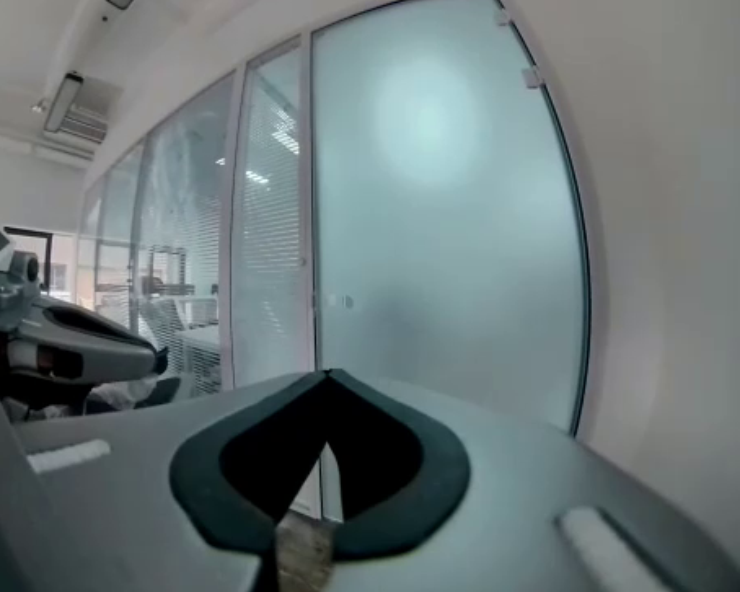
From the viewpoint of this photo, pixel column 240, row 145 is 0.864 meters away.
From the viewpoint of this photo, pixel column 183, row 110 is 0.975 meters away.
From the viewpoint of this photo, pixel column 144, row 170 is 1.118 meters away.
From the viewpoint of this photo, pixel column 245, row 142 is 0.862 meters away.
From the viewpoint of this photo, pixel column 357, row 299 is 0.803 meters away.
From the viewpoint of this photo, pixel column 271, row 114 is 0.819 meters away.
